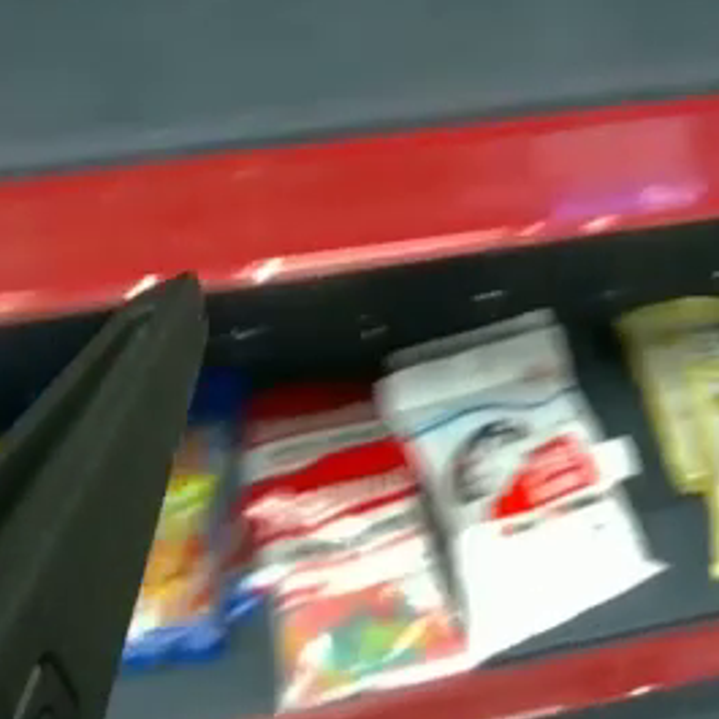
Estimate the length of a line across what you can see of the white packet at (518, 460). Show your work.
Real size ≈ 23.5 cm
Edges: (470, 331), (576, 613)
Size in the image = √((576 - 470)² + (613 - 331)²) = 301 px
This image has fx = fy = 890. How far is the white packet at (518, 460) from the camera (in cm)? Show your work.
Depth = focal length × real size / size in the image = 890 × 23.5 / 301 = 69.5 cm
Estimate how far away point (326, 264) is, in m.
0.282
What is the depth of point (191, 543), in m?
0.615
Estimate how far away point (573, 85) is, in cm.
28.9
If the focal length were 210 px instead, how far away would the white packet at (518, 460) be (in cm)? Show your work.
Depth = focal length × real size / size in the image = 210 × 23.5 / 301 = 16.4 cm
